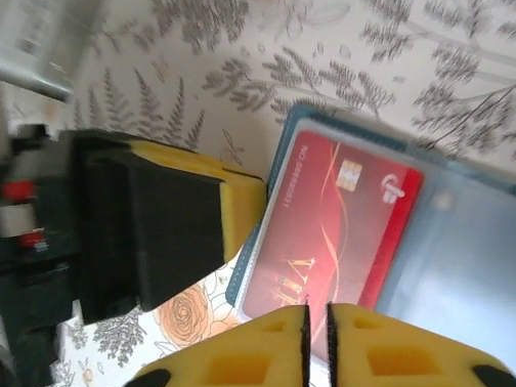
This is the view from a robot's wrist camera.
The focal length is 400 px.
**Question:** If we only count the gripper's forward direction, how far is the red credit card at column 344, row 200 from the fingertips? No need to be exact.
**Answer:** roughly 7 cm

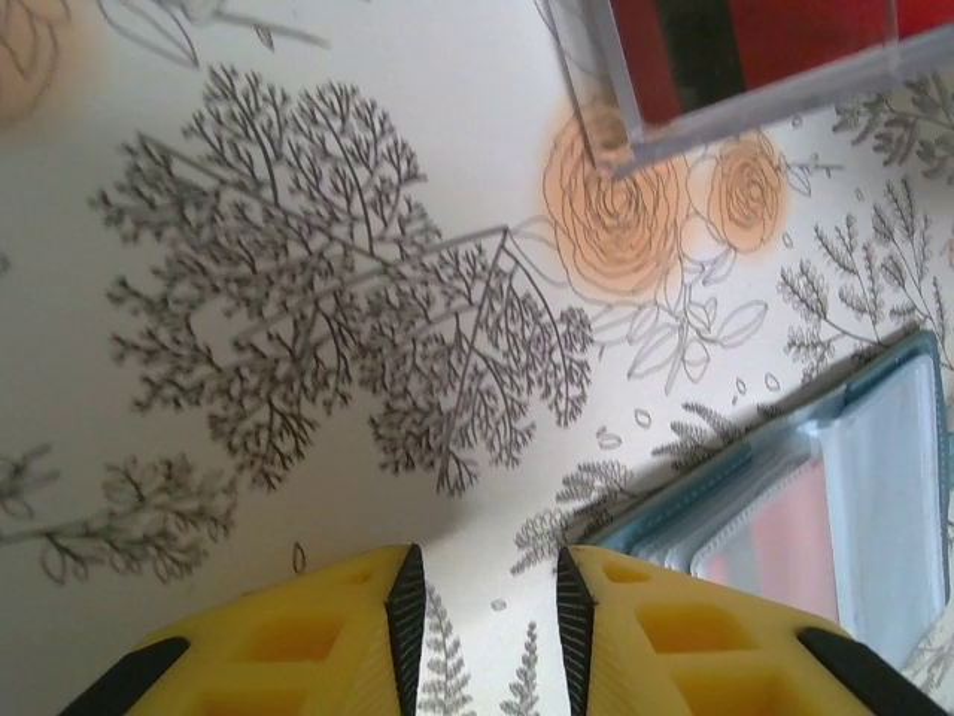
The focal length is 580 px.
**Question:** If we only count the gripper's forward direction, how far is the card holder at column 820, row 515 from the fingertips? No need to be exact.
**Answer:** roughly 5 cm

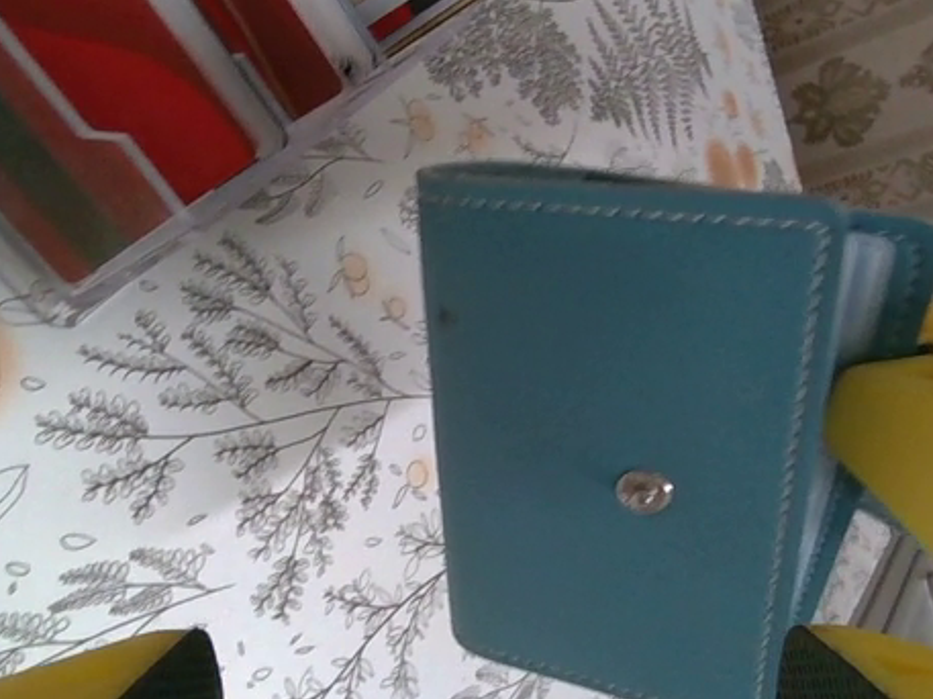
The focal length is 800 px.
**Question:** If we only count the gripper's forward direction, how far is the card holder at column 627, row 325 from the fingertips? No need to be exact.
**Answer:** roughly 4 cm

